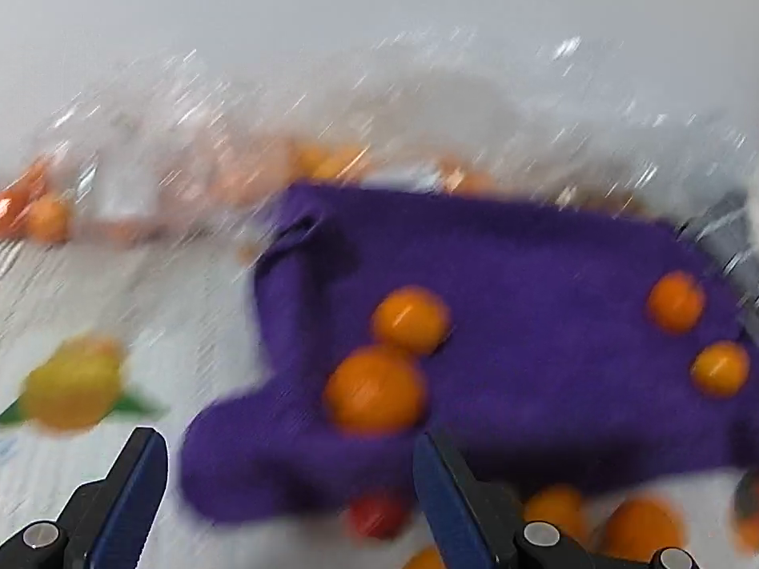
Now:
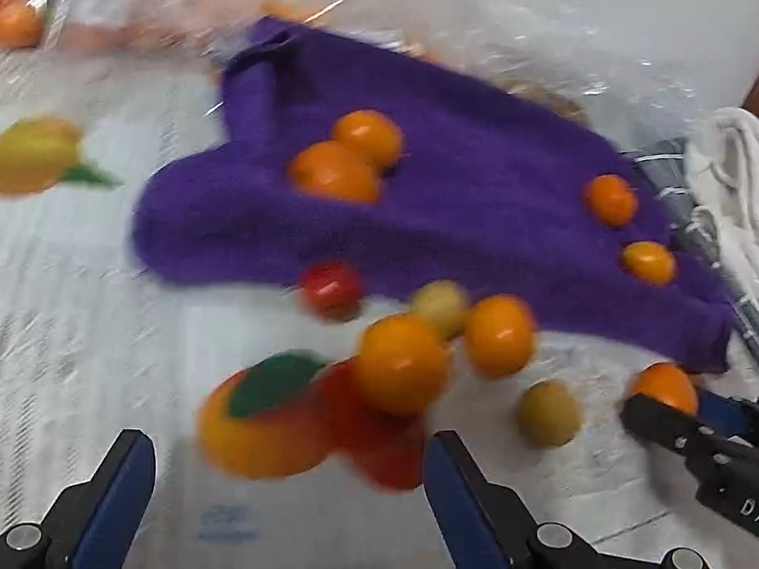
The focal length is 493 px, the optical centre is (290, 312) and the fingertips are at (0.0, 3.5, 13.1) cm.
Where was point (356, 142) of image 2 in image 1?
[397, 334]
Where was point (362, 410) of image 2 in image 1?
out of view
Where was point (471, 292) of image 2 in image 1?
[523, 486]
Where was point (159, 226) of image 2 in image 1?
[202, 480]
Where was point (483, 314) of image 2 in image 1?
[536, 505]
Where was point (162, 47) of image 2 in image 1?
[193, 232]
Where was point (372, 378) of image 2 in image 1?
out of view
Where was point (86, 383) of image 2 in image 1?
out of view
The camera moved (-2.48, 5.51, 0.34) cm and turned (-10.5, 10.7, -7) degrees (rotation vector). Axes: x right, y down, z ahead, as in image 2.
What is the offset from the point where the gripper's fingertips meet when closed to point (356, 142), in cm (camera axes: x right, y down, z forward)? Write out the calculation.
Same point in image 1: (397, 334)
Lens distortion: too large to triangulate
Depth by eye: about 23.6 cm
Right of the camera: about 3.3 cm
Down from the camera: about -8.6 cm
From the fingertips = (right, down, depth) - fingertips = (3.3, -8.6, 23.6) - (0.0, 3.5, 13.1) = (3.3, -12.1, 10.5) cm
Between the fingers? no
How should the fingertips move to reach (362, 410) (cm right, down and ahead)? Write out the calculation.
Same point in image 1: out of view, so can't triangulate
Depth by eye: about 16.7 cm
Right of the camera = (x - centre x) * depth / focal length = (362 - 290) * 16.7 / 493 = 2.4 cm
Down from the camera = (y - centre y) * depth / focal length = (410 - 312) * 16.7 / 493 = 3.3 cm
From the fingertips = (right, down, depth) - fingertips = (2.4, 3.3, 16.7) - (0.0, 3.5, 13.1) = (2.4, -0.2, 3.6) cm
Between the fingers? no
